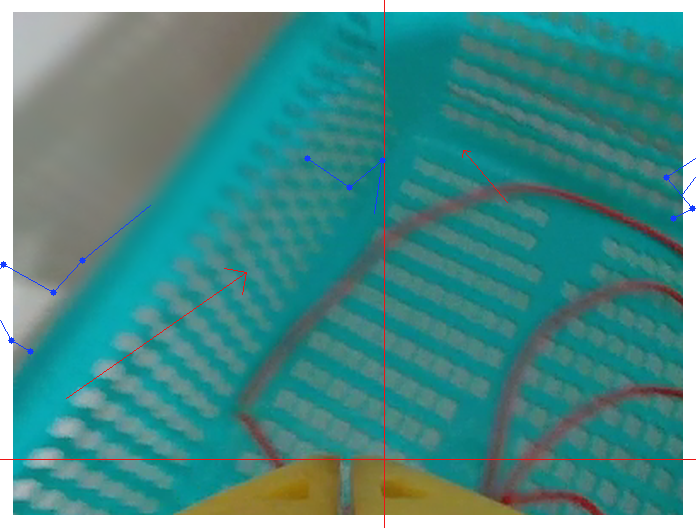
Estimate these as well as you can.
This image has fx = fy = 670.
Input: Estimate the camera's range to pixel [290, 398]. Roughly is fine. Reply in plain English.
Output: Measured from the camera, pixel [290, 398] is 29 cm away.
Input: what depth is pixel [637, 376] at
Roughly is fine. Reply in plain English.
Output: Pixel [637, 376] lies at roughly 29 cm from the camera.
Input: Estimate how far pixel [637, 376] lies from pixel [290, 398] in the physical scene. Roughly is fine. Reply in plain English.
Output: The distance separating pixel [290, 398] and pixel [637, 376] is roughly 15 cm.
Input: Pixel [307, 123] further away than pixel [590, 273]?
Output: no
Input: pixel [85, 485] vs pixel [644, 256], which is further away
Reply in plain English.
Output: In terms of distance to the camera, between pixel [85, 485] and pixel [644, 256] the larger belongs to pixel [644, 256].
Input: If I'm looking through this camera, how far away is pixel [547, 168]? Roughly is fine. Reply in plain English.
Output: The depth of pixel [547, 168] is 33 cm.
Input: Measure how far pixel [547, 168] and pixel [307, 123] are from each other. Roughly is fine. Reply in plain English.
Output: The distance separating pixel [547, 168] and pixel [307, 123] is roughly 13 cm.
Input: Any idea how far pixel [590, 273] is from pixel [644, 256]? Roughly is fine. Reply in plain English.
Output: A straight line from pixel [590, 273] to pixel [644, 256] would be 3 cm long.
